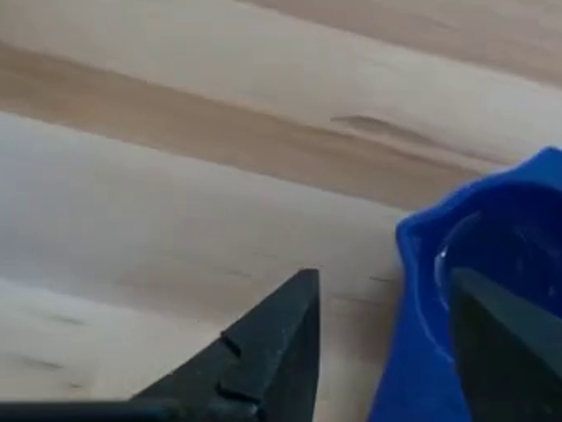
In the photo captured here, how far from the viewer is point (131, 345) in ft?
0.502

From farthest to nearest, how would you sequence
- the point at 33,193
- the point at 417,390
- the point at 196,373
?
1. the point at 33,193
2. the point at 417,390
3. the point at 196,373

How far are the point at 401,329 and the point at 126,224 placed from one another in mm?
79

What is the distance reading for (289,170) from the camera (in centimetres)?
14.9

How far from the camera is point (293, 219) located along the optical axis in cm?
14.9

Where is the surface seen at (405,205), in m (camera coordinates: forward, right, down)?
(0.148, 0.036, -0.002)

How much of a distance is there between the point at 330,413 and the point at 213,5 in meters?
0.119

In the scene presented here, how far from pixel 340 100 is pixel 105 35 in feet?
0.217

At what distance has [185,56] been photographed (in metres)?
0.147

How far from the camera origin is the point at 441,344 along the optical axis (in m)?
0.129

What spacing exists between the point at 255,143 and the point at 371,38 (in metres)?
0.044

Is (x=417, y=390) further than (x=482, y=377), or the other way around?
(x=417, y=390)

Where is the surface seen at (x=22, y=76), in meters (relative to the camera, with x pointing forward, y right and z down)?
(0.149, -0.069, -0.036)

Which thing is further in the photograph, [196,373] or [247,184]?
[247,184]

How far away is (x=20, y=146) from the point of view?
0.150 metres

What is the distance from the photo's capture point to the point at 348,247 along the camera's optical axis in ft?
0.490

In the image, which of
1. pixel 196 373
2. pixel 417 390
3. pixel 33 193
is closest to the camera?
pixel 196 373

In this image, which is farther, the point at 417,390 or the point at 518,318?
the point at 417,390

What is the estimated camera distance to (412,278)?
0.415 ft

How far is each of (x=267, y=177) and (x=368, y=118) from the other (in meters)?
0.033

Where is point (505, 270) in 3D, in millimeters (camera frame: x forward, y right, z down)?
(134, 59, 16)

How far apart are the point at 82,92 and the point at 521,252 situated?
0.412 feet

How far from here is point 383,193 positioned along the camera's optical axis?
0.148 m
